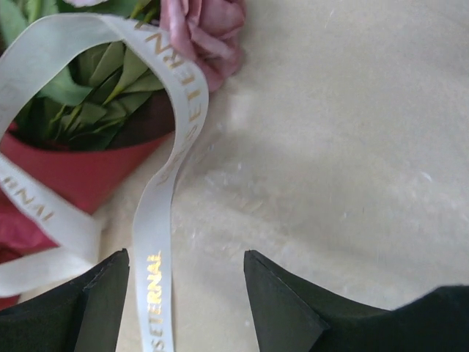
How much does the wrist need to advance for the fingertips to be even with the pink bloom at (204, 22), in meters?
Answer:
Around 0.065 meters
